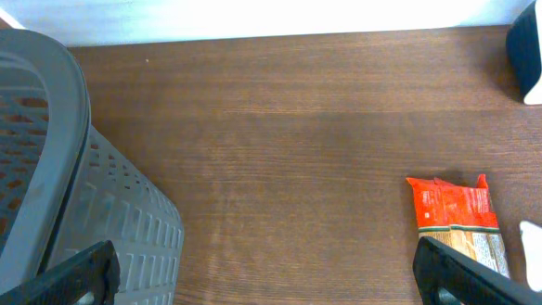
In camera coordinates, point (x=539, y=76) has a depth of 37.6 cm.
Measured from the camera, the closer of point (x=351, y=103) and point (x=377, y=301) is point (x=377, y=301).
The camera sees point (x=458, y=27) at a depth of 47.4 cm.
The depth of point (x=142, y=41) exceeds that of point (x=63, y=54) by 37.0 cm.
